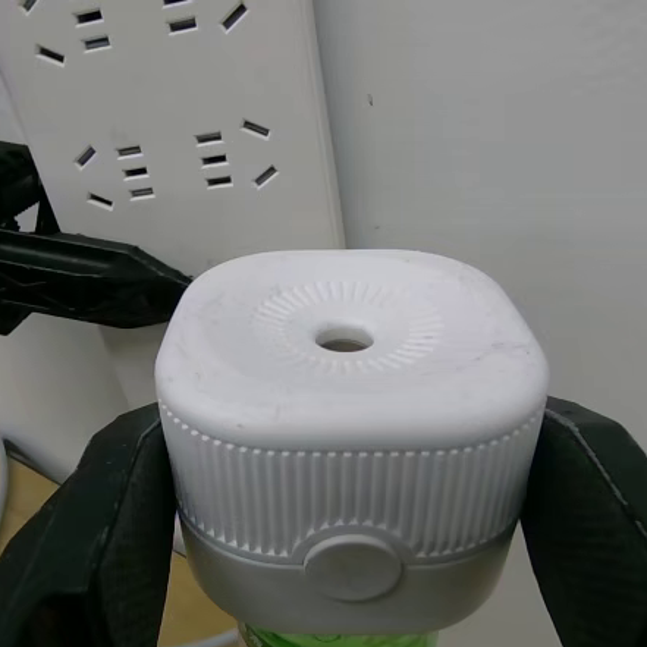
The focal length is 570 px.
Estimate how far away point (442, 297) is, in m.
0.098
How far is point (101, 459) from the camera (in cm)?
7.6
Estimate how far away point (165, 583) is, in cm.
8.4
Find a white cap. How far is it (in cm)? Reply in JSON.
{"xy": [352, 396], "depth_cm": 7.2}
